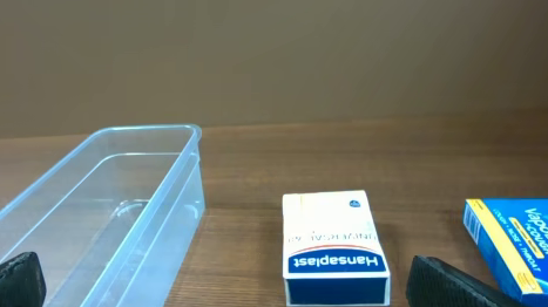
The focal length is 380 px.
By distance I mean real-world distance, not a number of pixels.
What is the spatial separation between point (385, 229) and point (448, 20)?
0.328m

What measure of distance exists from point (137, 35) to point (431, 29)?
435mm

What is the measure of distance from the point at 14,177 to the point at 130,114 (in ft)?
0.673

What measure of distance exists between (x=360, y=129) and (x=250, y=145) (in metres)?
0.167

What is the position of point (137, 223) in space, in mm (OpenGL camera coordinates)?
(-96, -49, -263)

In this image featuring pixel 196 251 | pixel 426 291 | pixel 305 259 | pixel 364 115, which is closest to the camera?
pixel 426 291

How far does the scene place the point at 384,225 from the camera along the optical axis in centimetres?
39.3

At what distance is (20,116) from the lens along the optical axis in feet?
2.163

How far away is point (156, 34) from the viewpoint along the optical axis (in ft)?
1.872

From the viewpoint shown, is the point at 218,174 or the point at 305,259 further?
the point at 218,174

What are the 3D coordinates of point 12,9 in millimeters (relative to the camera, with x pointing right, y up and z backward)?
(-421, 231, -559)

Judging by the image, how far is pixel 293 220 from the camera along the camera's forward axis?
13.72 inches

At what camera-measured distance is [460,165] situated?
47.8cm

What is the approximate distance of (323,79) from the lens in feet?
1.953

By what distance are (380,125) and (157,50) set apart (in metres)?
0.365

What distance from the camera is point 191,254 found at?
0.374 m

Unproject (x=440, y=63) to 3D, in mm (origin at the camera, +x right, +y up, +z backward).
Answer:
(241, 132, -574)

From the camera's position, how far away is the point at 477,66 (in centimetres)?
57.4

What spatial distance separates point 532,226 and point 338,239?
0.520 ft

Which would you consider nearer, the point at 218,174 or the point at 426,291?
the point at 426,291

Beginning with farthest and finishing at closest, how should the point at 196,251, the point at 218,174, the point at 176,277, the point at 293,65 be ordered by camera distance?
the point at 293,65 → the point at 218,174 → the point at 196,251 → the point at 176,277

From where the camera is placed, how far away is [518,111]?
593 mm

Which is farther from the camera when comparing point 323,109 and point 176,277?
point 323,109
